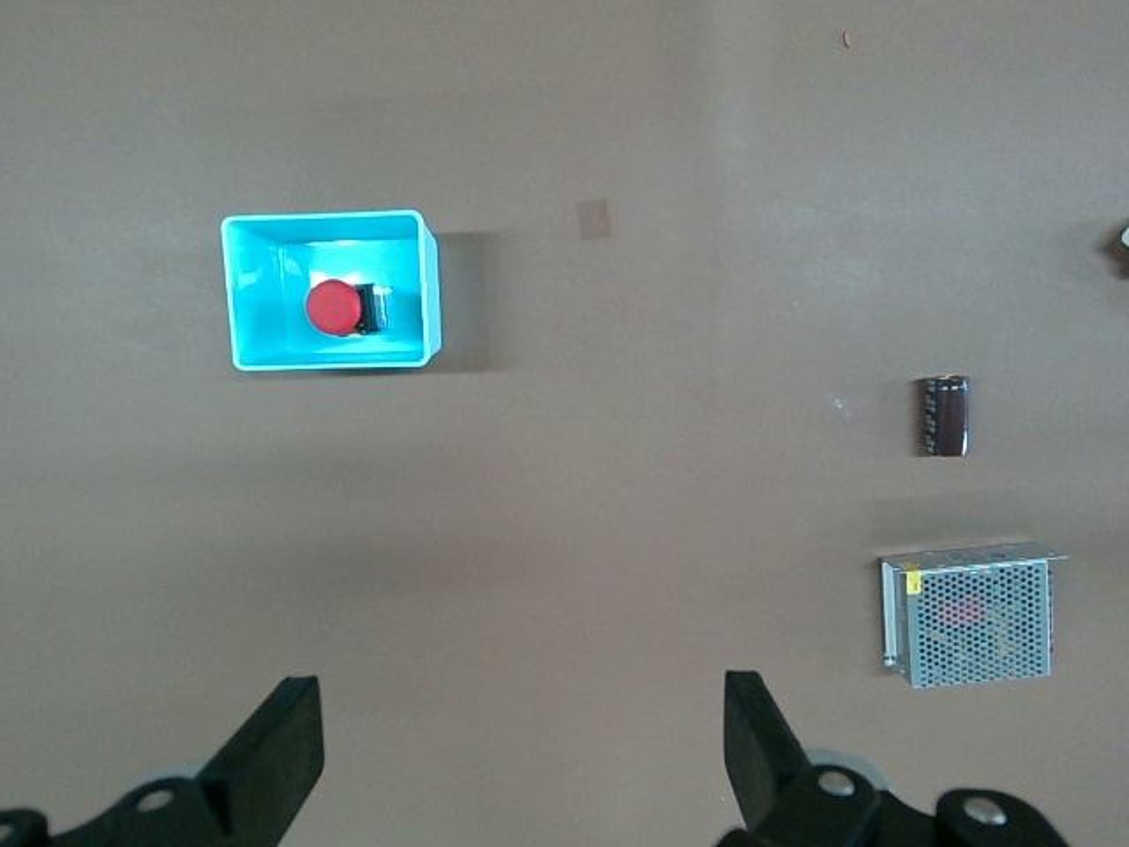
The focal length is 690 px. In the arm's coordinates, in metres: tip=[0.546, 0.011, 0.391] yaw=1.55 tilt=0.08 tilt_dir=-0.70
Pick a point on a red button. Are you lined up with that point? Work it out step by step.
Red button: pixel (336, 300)
Where the gripper would land: (583, 432)
Error right in the picture ≈ -0.168 m
Error up in the picture ≈ 0.108 m
Picture right, in the arm's axes = (cos(yaw), sin(yaw)) = (cos(1.55), sin(1.55)) = (0.021, 1.000)
Picture up, in the arm's axes = (-sin(yaw), cos(yaw)) = (-1.000, 0.021)
Move = error right · picture right + error up · picture up = -0.168 · (0.021, 1.000) + 0.108 · (-1.000, 0.021) = (-0.112, -0.166) m
Goal = tip + move = (0.546, 0.011) + (-0.112, -0.166) = (0.434, -0.155) m
Distance to move = √((-0.112)² + (-0.166)²) = 0.200 m
Lined up (within 0.02 m)? 0.200 ≥ 0.02, so no
